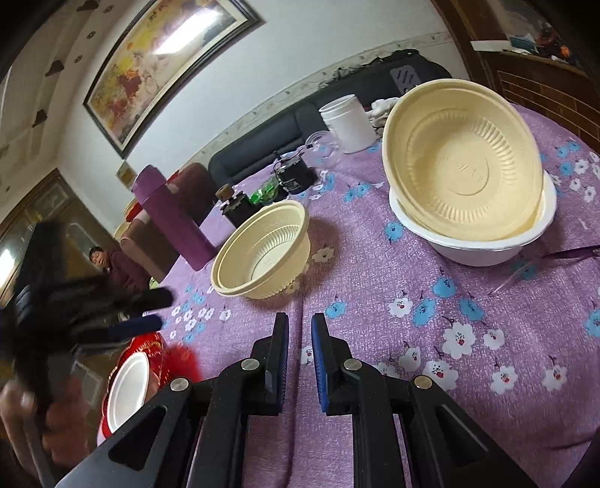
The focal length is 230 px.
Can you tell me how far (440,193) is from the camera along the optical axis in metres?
0.18

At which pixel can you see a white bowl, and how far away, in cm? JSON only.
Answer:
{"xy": [476, 247], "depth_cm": 10.5}

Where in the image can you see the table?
[255, 334]

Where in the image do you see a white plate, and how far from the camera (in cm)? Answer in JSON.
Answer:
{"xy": [125, 390], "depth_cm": 23.4}

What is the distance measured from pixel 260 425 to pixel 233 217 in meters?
0.36

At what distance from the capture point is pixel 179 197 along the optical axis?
1531mm

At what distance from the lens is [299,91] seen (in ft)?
4.39

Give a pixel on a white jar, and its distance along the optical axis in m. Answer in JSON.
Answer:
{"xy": [348, 124], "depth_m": 0.380}

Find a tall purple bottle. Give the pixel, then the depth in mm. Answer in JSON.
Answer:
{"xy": [168, 217], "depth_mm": 377}

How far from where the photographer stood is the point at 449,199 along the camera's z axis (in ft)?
0.59

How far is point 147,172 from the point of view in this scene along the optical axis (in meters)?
0.34

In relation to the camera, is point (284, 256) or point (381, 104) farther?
point (381, 104)

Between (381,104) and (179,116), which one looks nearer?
(381,104)

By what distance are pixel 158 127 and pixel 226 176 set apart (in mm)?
936

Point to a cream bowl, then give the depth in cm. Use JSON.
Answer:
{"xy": [262, 251], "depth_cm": 34.1}

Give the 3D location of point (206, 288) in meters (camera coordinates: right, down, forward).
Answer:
(-0.155, 0.051, 0.373)

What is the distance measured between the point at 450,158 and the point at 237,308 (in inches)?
11.92

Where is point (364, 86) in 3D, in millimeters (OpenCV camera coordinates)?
(412, -1036, 1063)

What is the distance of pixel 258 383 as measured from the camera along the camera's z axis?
0.07 meters

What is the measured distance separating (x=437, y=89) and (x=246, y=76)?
1718 mm

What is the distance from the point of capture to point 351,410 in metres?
0.07

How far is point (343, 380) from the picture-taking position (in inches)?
2.90

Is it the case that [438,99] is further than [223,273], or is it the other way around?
[223,273]
